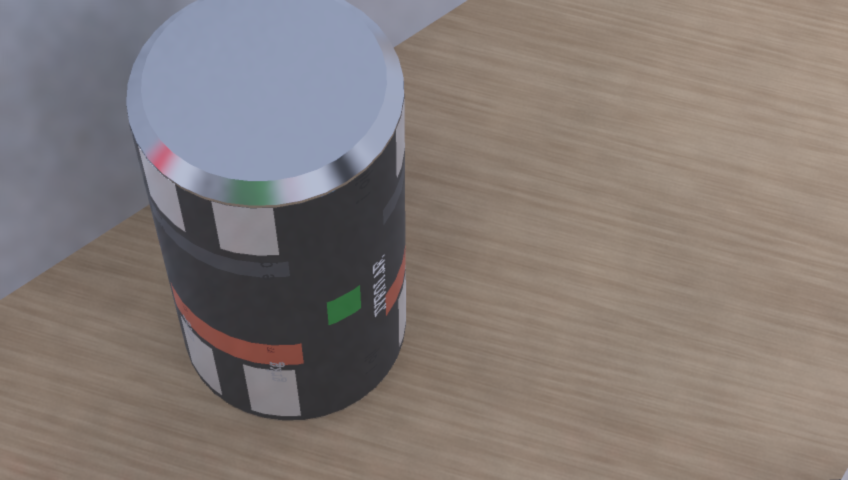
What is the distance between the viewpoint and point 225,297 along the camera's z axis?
409 millimetres

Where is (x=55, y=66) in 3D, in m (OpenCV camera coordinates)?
(-0.098, -0.046, 0.433)

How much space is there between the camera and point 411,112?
0.529 m

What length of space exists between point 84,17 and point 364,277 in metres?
0.102

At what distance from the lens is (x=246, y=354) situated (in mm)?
433

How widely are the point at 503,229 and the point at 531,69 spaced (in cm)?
6.4

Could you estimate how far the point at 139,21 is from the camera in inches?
17.45

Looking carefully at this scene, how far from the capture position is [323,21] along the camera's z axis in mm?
392

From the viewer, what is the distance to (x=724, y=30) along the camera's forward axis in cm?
54.7

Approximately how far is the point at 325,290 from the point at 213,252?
3.2 cm

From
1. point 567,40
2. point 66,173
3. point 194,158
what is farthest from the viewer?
point 567,40

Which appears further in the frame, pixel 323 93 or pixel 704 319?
pixel 704 319

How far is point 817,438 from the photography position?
46.8cm

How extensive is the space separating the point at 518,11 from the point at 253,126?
19.7cm

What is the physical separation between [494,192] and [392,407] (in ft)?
0.267

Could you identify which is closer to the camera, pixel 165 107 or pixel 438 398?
pixel 165 107

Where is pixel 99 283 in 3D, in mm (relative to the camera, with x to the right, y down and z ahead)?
(-99, 13, 494)

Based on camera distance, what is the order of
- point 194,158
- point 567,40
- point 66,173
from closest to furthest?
1. point 194,158
2. point 66,173
3. point 567,40

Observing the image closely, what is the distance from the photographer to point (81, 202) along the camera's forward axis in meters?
0.484

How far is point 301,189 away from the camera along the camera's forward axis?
369 millimetres

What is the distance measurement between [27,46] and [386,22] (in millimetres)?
143

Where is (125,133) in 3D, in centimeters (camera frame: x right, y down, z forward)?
(-8.7, -3.1, 47.5)

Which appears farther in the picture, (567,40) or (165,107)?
(567,40)
